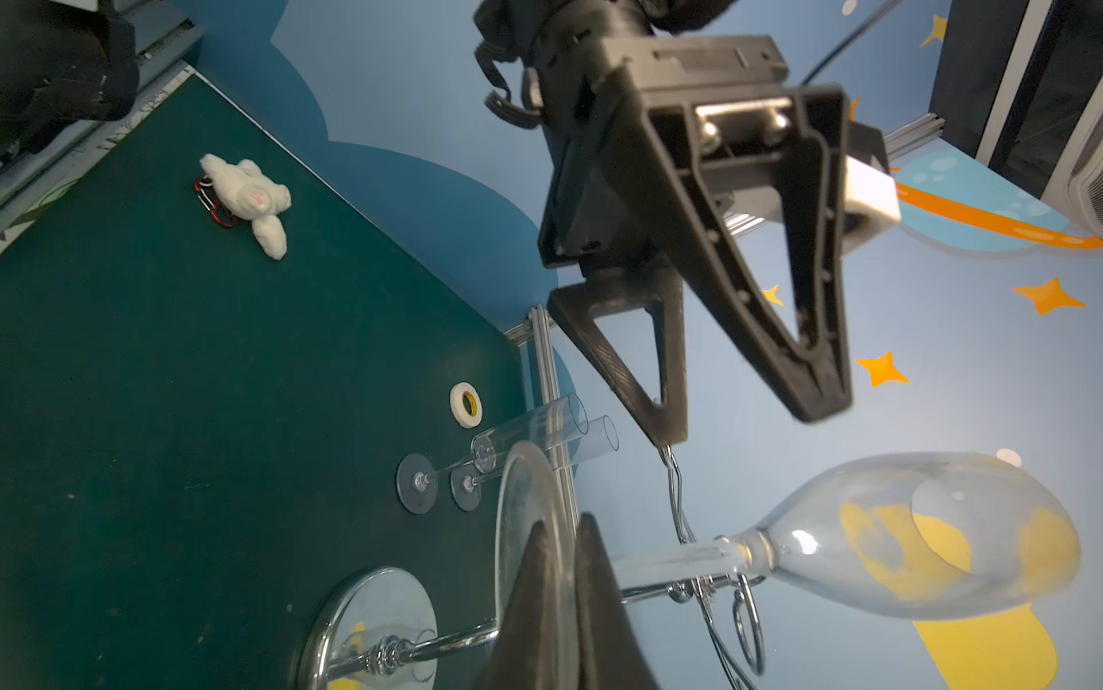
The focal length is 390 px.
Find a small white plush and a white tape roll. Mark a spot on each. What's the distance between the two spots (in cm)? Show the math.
Small white plush: pixel (250, 195), depth ≈ 40.8 cm
White tape roll: pixel (465, 391), depth ≈ 67.0 cm
Offset across the image ≈ 29.4 cm
Depth offset = 67.0 - 40.8 = 26.2 cm
Total distance = √(offset across the image² + depth offset²) = √(29.4² + 26.2²) = 39.4 cm
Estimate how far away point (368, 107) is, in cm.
57.9
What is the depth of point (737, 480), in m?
0.62
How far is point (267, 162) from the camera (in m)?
0.50
